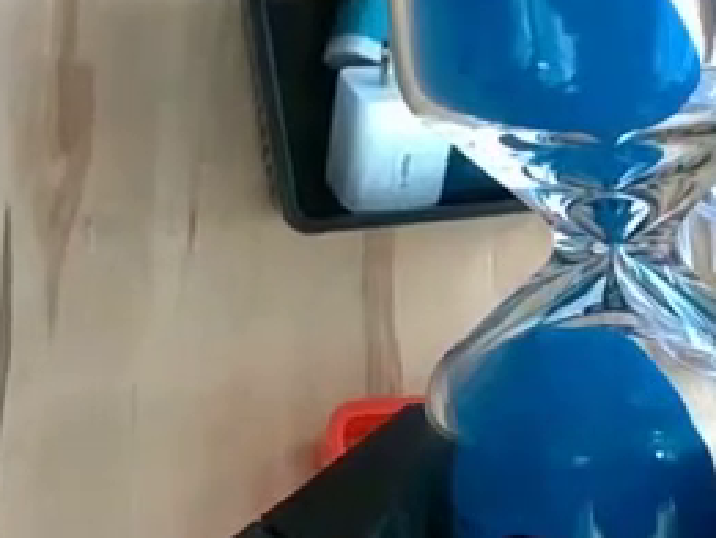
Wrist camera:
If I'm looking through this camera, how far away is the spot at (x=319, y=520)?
7.6 cm

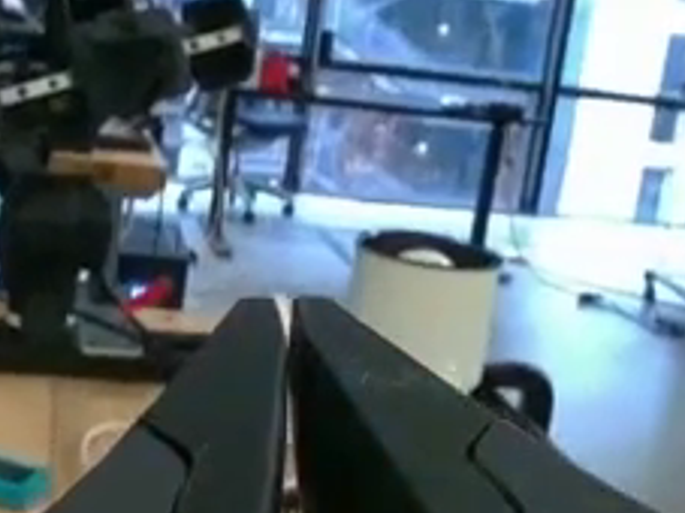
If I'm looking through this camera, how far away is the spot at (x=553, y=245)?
486.8 cm

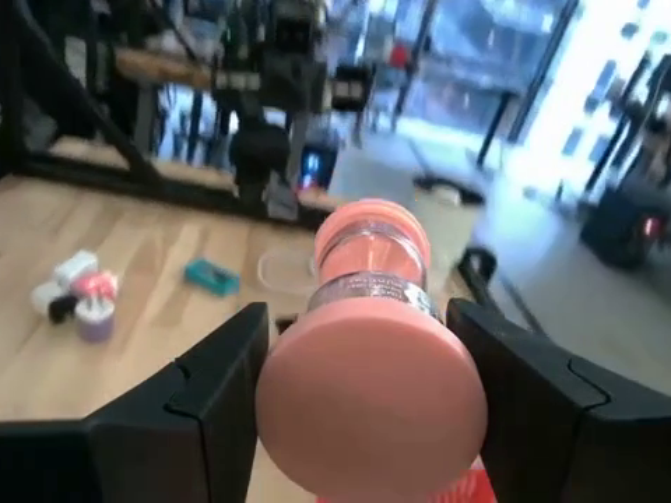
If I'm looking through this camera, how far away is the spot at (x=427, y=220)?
61.8 cm

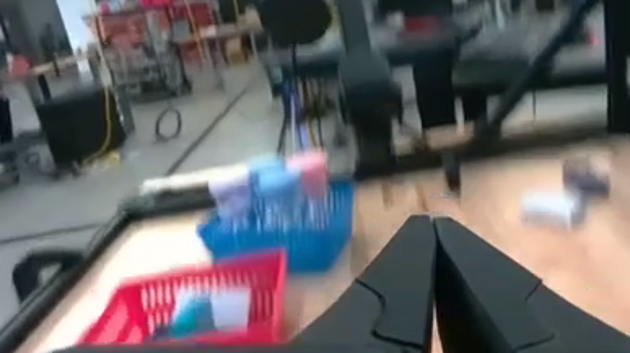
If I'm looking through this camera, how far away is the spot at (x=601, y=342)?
5.5 cm

